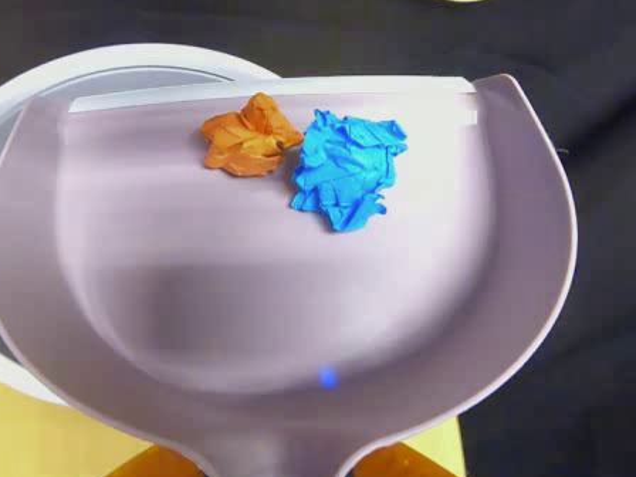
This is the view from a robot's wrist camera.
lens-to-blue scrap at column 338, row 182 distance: 0.16 metres
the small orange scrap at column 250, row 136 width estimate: 0.04 metres
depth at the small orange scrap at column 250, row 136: 0.16 metres
